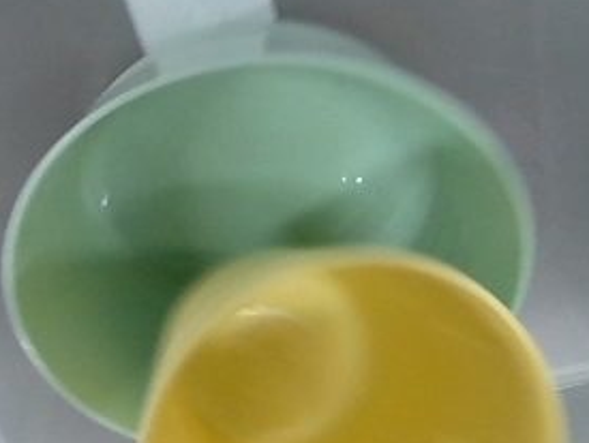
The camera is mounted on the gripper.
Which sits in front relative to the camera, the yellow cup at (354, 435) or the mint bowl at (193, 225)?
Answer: The yellow cup
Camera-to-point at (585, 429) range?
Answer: Approximately 26.0 centimetres
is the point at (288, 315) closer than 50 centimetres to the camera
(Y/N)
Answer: Y
